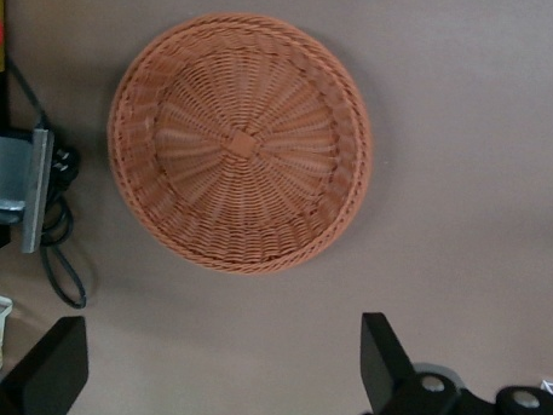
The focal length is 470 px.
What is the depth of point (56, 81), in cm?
57.1
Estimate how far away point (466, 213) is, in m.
0.561
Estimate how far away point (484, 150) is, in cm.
53.9
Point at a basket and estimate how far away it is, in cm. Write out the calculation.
Pixel: (242, 147)
Endpoints: (109, 143), (370, 143)
Apparent span = 370 - 109 = 261 px
True span ≈ 28.8 cm
Depth = focal length * true span / apparent span = 470 * 28.8 / 261 = 51.9 cm
